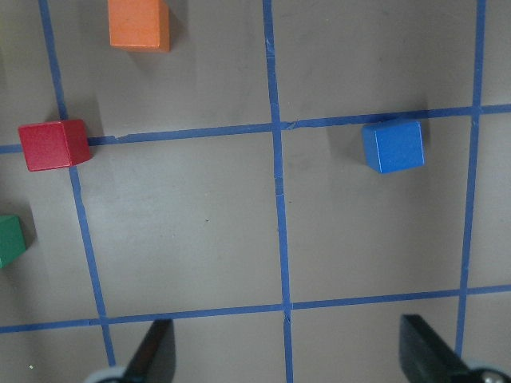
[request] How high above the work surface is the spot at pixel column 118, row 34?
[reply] 49 mm
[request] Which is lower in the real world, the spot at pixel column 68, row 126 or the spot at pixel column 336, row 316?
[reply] the spot at pixel column 336, row 316
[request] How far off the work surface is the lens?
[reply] 441 mm
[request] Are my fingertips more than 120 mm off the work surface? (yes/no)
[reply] yes
